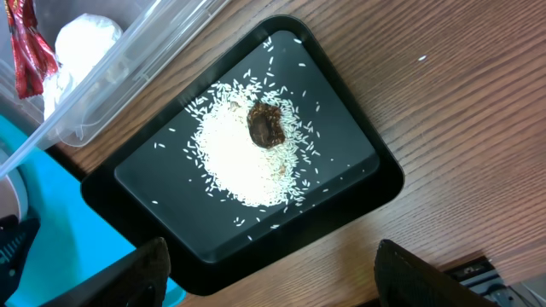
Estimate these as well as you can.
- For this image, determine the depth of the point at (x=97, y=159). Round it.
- 12 in
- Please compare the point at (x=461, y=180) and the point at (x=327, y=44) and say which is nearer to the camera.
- the point at (x=327, y=44)
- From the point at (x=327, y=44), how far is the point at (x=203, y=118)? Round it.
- 5 in
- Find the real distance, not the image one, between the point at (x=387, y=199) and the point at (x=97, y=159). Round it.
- 12 in
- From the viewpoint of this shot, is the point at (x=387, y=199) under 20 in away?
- yes
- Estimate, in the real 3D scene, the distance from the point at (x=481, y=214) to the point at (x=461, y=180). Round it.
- 2 in
